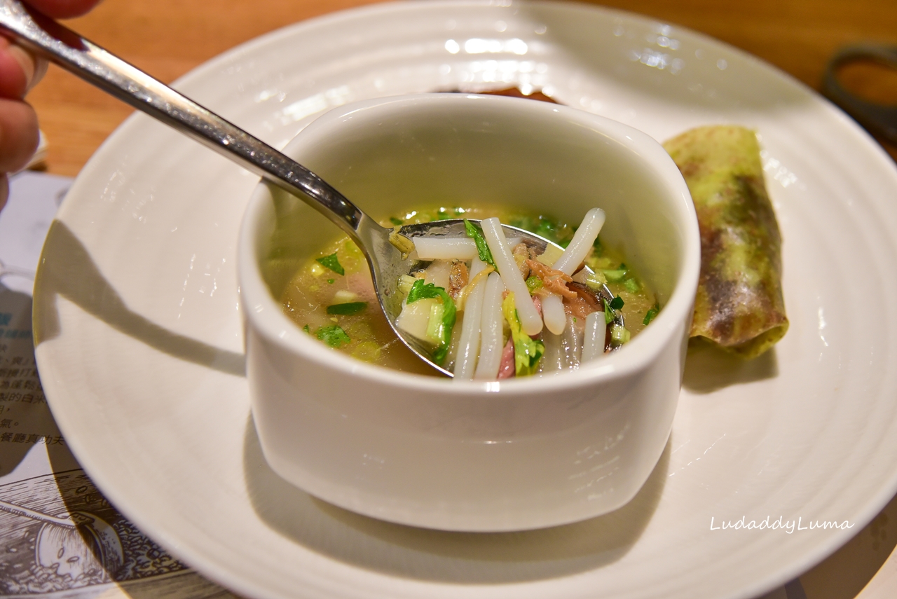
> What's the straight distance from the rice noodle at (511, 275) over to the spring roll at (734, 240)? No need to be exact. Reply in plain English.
approx 8 centimetres
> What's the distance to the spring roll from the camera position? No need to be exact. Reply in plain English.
About 27 centimetres from the camera.
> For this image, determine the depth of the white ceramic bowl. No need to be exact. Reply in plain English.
It's 18 centimetres away.
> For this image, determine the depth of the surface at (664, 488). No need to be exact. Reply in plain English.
That's 22 centimetres.
